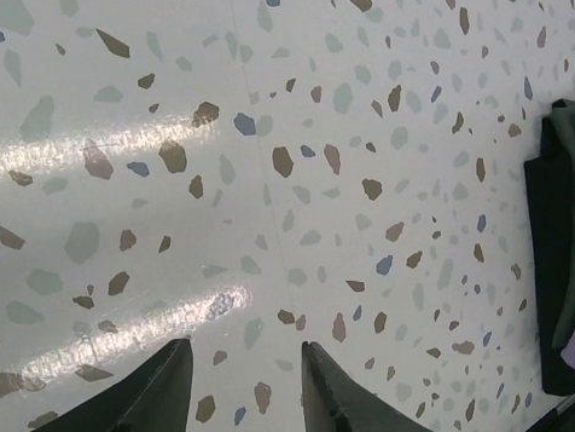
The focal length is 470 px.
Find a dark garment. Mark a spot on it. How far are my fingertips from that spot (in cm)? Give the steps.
Where the fingertips would meet: at (245, 349), depth: about 14.8 cm
Dark garment: at (549, 173), depth: about 42.0 cm
Ahead = object depth - fingertip depth = 42.0 - 14.8 = 27.2 cm
Right of the fingertips: about 25.8 cm
Down from the fingertips: about -11.2 cm
Distance = sqrt(ahead^2 + right^2 + down^2) = sqrt(27.2^2 + 25.8^2 + (-11.2)^2) = 39.1 cm
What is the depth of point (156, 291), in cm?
25.5
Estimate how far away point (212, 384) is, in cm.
27.8
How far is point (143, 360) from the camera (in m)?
0.254
